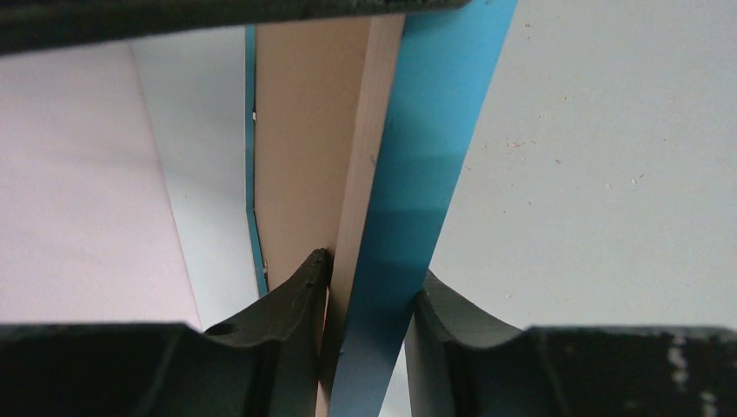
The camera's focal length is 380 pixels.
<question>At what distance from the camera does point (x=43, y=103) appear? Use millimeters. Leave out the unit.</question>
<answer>444</answer>
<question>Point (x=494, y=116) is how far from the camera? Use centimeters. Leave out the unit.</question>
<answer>24.9</answer>
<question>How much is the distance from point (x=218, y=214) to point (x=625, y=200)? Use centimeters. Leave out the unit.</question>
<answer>46.7</answer>
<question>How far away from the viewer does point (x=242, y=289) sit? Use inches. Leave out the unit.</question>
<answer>22.0</answer>
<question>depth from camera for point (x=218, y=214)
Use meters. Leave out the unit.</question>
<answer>0.516</answer>
